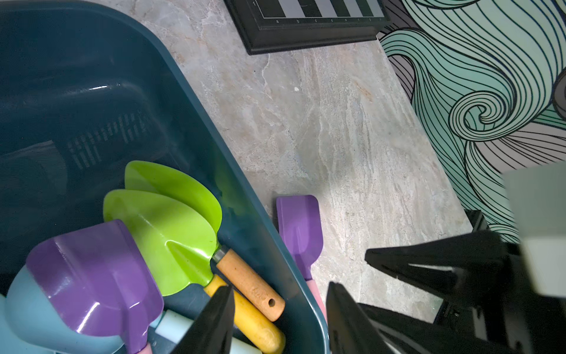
1. Suppose the picture were reflected as in a mirror. Where would the gripper sit relative to the purple shovel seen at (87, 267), right or left?
Left.
2. From the camera's view, which side of the gripper, right or left, is the same side the purple shovel is on?
Left.
